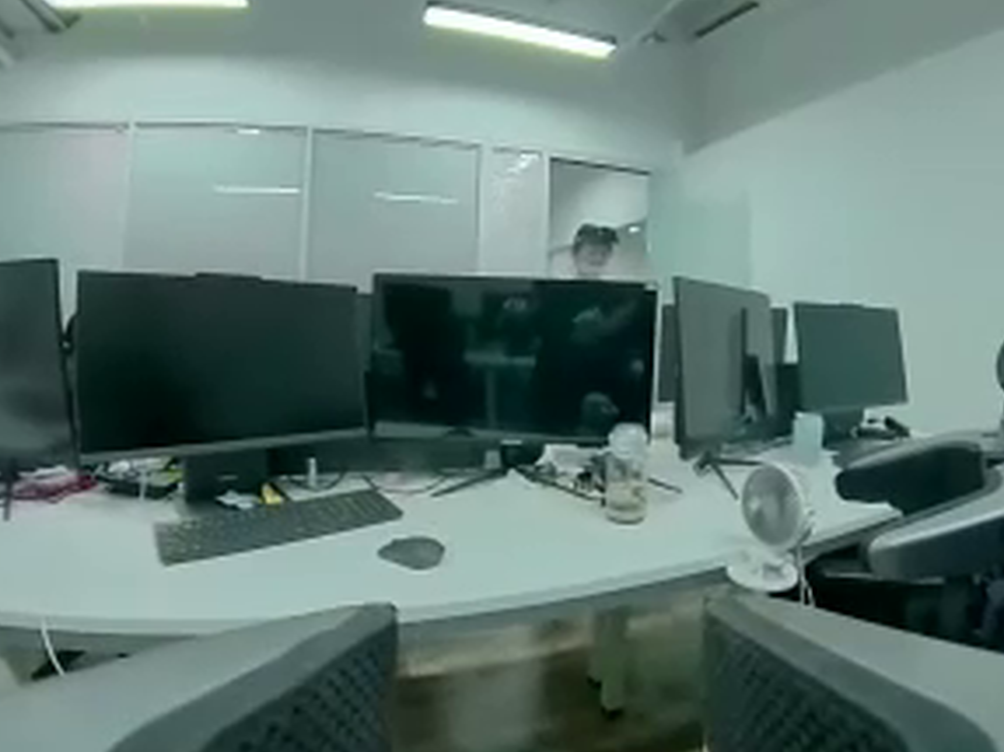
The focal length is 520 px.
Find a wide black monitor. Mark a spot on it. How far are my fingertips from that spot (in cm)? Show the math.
Where the fingertips would meet: at (595, 588), depth ~ 11.0 cm
Wide black monitor: at (502, 358), depth ~ 112.6 cm
Ahead = object depth - fingertip depth = 112.6 - 11.0 = 101.6 cm
Right of the fingertips ~ -13.2 cm
Down from the fingertips ~ -2.8 cm
Distance = sqrt(ahead**2 + right**2 + down**2) = sqrt(101.6**2 + (-13.2)**2 + (-2.8)**2) = 102.5 cm
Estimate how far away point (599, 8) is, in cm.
375.3
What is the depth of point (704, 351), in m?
1.107
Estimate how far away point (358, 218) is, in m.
3.396
